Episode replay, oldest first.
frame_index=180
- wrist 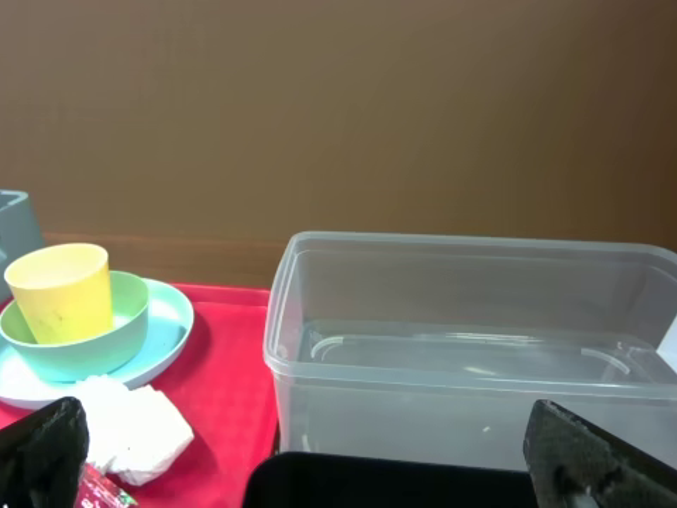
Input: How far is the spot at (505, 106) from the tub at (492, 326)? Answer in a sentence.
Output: In the real scene, the spot at (505, 106) and the tub at (492, 326) are separated by 27.6 cm, point to point.
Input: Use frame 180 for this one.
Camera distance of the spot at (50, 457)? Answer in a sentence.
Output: The spot at (50, 457) lies at roughly 7.8 cm from the camera.
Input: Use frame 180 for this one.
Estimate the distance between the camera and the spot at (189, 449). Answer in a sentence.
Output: Along the camera's viewing axis, the spot at (189, 449) is 30.8 cm out.
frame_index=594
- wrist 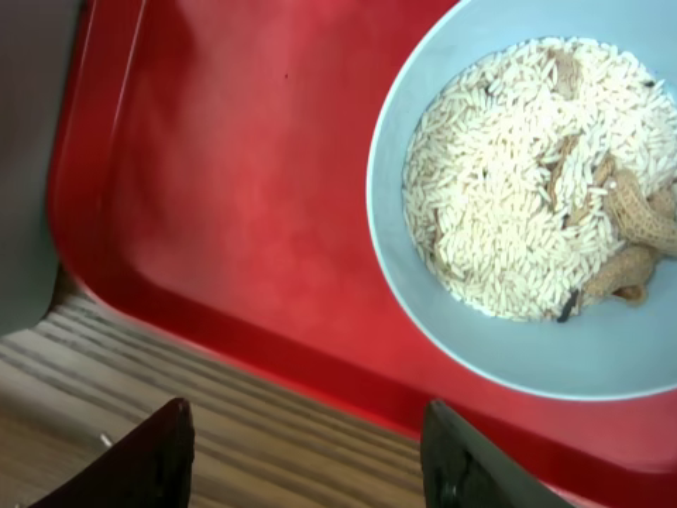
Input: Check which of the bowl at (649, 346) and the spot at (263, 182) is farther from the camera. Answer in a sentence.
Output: Of the bowl at (649, 346) and the spot at (263, 182), the one sitting further away is the spot at (263, 182).
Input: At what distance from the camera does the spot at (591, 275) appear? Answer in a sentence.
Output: The spot at (591, 275) lies at roughly 16.1 cm from the camera.
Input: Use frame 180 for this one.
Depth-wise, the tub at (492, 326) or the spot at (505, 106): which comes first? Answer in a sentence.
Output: Out of the tub at (492, 326) and the spot at (505, 106), closest to the camera is the tub at (492, 326).
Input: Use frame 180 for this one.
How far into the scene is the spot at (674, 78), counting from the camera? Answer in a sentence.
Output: As far as I can tell, the spot at (674, 78) is 53.3 cm from the camera.
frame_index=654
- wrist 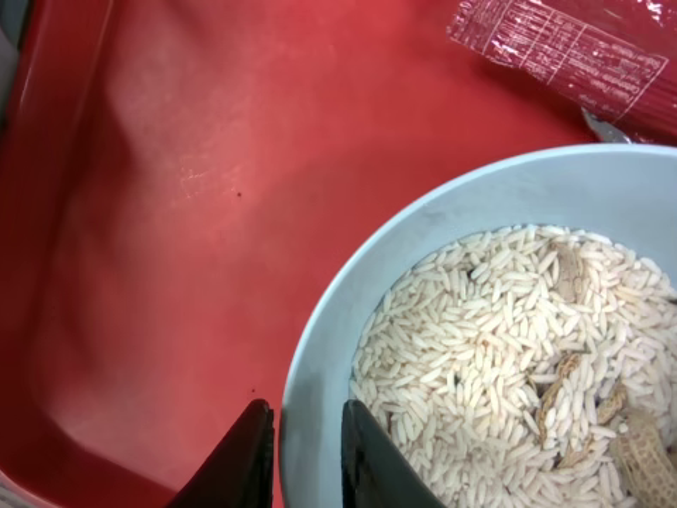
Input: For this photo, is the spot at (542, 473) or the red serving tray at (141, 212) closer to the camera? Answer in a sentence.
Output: In the depth comparison of the spot at (542, 473) and the red serving tray at (141, 212), the closer one is the spot at (542, 473).
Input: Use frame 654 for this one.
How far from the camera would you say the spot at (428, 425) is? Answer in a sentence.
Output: The spot at (428, 425) appears at a camera distance of 12.0 cm.
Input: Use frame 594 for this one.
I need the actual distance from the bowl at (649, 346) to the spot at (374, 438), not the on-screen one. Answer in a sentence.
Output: From the bowl at (649, 346) to the spot at (374, 438) it is 10.8 cm.
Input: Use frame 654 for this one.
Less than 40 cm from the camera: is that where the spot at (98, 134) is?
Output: yep
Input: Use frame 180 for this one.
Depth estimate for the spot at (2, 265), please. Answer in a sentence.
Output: The distance from the camera to the spot at (2, 265) is 43.5 cm.
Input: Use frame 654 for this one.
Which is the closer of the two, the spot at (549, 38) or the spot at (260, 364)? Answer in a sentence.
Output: When the spot at (549, 38) and the spot at (260, 364) are compared by distance to the camera, the closer is the spot at (549, 38).
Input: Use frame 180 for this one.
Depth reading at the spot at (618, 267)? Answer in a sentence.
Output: The picture puts the spot at (618, 267) at a depth of 40.2 cm.
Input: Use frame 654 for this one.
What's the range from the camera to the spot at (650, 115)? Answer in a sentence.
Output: The camera sees the spot at (650, 115) at a depth of 11.3 cm.
